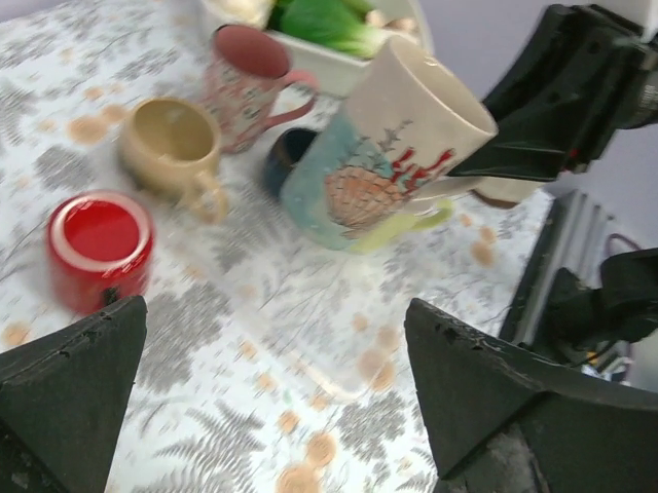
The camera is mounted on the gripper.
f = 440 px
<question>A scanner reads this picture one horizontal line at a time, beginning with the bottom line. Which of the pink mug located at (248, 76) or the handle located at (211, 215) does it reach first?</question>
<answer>the handle</answer>
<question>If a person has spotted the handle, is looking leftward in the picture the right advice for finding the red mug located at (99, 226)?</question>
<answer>yes</answer>
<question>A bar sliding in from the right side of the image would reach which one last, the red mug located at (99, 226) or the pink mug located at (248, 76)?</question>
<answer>the red mug</answer>
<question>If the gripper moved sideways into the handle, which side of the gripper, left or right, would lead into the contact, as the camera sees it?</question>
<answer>left</answer>
